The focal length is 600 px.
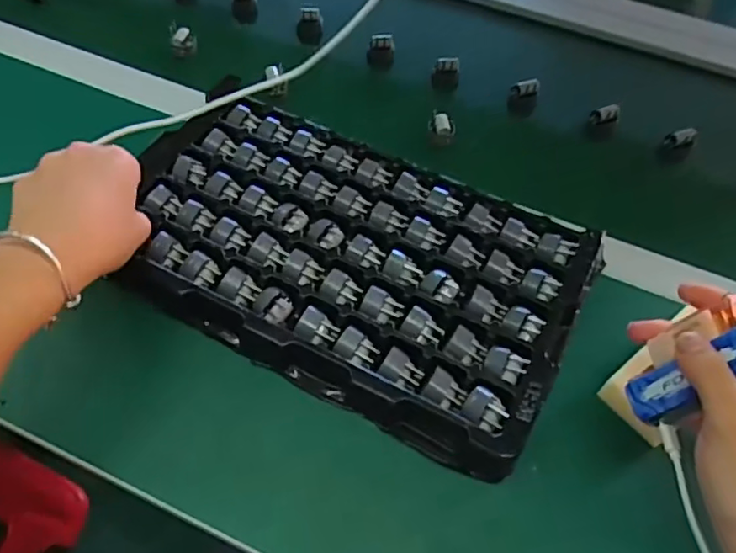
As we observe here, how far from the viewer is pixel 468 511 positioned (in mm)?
379

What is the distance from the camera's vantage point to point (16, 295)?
1.040 ft

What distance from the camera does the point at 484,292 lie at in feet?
1.456

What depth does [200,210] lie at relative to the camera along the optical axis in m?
0.475

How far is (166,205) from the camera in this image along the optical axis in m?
0.478

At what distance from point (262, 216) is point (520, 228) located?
0.205 m

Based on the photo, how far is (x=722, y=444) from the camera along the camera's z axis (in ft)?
0.997

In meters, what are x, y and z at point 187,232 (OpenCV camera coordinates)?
(-0.137, -0.033, 0.458)

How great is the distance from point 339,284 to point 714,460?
256 mm

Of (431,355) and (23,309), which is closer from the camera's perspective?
(23,309)

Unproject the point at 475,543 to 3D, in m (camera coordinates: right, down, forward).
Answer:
(0.067, 0.165, 0.374)

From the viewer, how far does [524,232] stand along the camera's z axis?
48.1 centimetres

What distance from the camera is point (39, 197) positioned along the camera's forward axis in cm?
36.4

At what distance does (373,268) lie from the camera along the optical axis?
17.71 inches

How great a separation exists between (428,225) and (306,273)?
104mm

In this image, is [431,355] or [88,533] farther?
[88,533]

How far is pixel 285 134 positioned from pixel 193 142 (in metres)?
0.080

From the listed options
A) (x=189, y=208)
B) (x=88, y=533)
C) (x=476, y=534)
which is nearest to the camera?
(x=476, y=534)

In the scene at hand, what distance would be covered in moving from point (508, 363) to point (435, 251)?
4.03 inches

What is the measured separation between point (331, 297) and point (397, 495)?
0.467 ft

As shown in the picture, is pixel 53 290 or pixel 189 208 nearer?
pixel 53 290

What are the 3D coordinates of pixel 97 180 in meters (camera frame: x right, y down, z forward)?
(-0.167, -0.059, 0.372)

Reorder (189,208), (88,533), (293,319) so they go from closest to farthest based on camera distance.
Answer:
1. (293,319)
2. (189,208)
3. (88,533)
